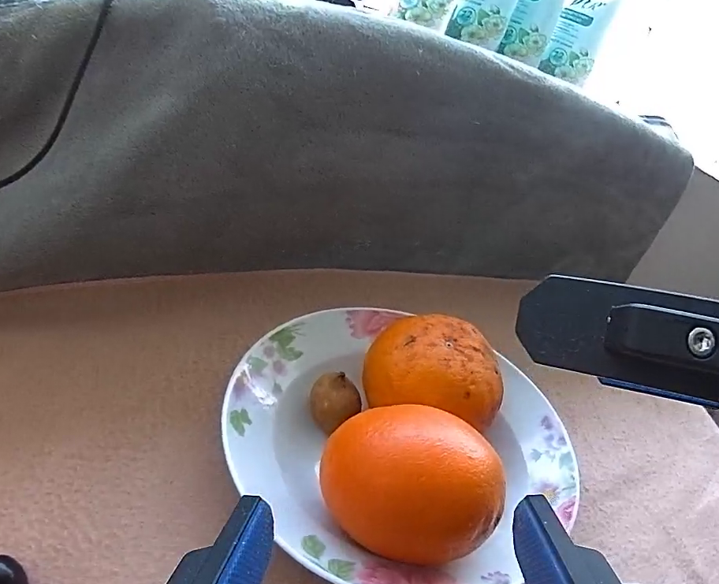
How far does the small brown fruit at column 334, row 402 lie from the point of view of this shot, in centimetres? The small brown fruit at column 334, row 402 sits about 22.9 cm away.
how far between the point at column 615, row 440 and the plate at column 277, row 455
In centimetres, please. The distance is about 22.8 cm.
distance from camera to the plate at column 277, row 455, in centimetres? It's 20.5 cm away.
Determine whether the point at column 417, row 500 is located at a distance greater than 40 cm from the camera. no
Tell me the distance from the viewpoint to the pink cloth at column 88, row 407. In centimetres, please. 21.3 cm, roughly.
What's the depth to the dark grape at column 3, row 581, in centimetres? That's 11.8 cm.
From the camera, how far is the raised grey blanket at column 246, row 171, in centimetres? The camera is 25.9 cm from the raised grey blanket at column 246, row 171.
